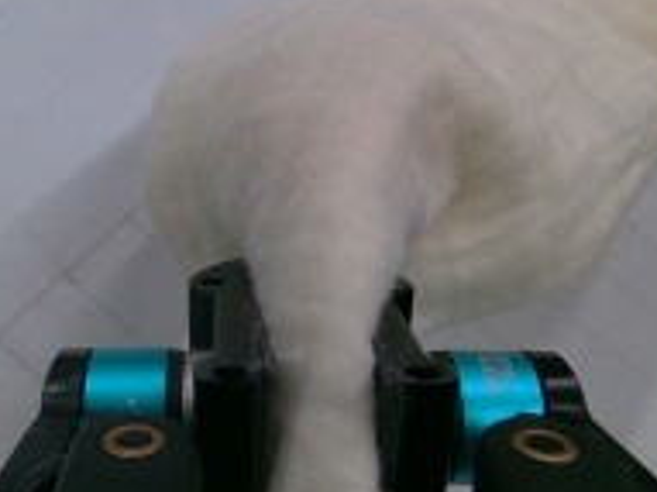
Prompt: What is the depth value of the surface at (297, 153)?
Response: It's about 10.4cm away.

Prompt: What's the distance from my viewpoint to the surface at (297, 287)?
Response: About 9.4cm from the camera.

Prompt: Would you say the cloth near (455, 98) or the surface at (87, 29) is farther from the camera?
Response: Probably the surface at (87, 29).

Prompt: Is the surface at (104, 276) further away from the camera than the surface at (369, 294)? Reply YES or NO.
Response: YES

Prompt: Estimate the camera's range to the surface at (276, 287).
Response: It's about 9.5cm away.

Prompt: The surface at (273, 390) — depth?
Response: Depth: 8.9cm.

